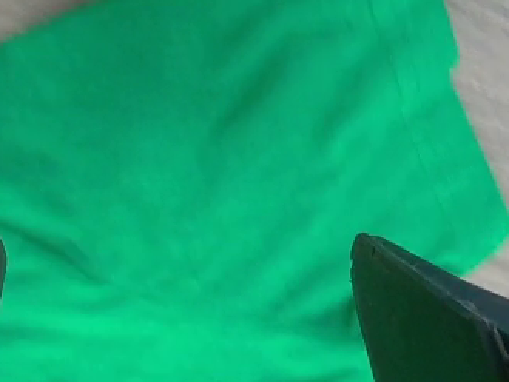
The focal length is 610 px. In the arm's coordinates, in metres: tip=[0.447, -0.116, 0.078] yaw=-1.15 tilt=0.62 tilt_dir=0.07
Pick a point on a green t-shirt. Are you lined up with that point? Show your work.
Green t-shirt: at (179, 150)
Spot straight below the gripper: (138, 176)
Offset right in the picture ≈ 0.014 m
Offset up in the picture ≈ 0.008 m
Picture right, in the arm's axes = (cos(yaw), sin(yaw)) = (cos(-1.15), sin(-1.15)) = (0.408, -0.913)
Picture up, in the arm's axes = (-sin(yaw), cos(yaw)) = (0.913, 0.408)
Move = offset right · picture right + offset up · picture up = 0.014 · (0.408, -0.913) + 0.008 · (0.913, 0.408) = (0.013, -0.010) m
Target = tip + move = (0.447, -0.116) + (0.013, -0.010) = (0.460, -0.126) m
Distance to move = √(0.013² + (-0.010)²) = 0.016 m
Lined up (within 0.02 m)? 0.016 < 0.02, so yes
